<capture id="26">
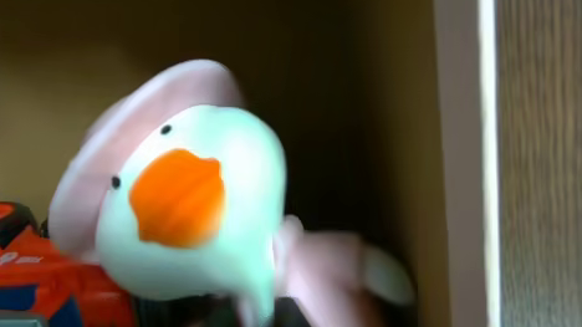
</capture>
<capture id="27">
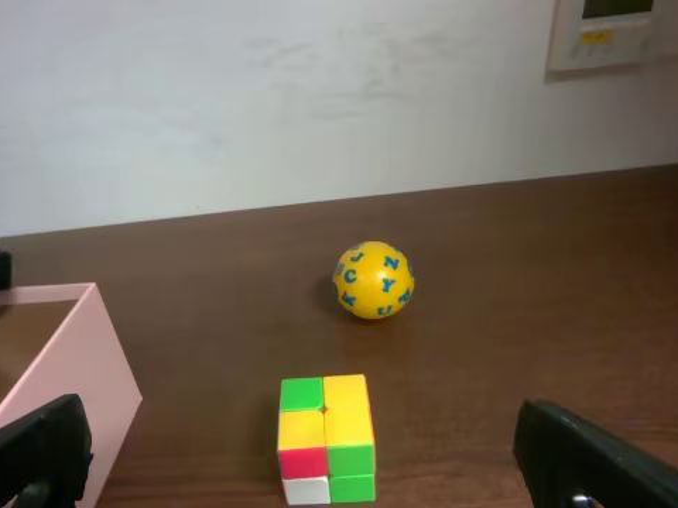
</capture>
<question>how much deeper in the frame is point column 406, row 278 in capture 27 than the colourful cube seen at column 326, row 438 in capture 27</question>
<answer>5.3 inches</answer>
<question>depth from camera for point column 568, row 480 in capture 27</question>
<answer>3.2 inches</answer>
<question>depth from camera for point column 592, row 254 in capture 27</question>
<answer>18.5 inches</answer>
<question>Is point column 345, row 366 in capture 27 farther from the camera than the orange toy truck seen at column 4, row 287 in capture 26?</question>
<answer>yes</answer>
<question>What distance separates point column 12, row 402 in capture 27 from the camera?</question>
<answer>7.7 inches</answer>
